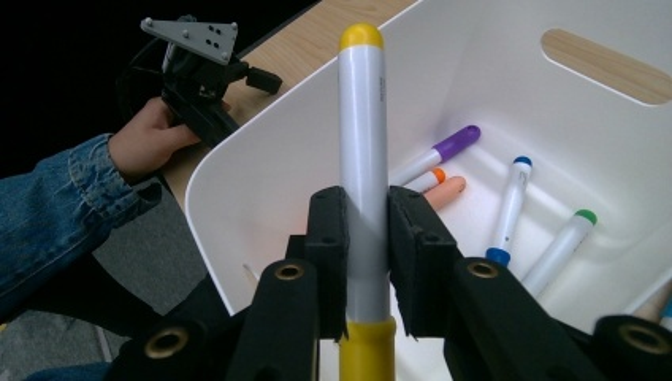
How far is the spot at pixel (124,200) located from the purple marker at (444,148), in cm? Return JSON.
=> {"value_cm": 31.7}
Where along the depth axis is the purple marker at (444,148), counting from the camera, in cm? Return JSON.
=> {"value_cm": 30.4}
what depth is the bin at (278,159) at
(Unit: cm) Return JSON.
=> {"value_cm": 22.8}
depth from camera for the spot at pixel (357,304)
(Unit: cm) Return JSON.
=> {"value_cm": 9.2}
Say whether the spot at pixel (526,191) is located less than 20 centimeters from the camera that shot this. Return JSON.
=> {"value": false}
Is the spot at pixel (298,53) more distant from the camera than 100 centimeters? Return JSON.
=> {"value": false}
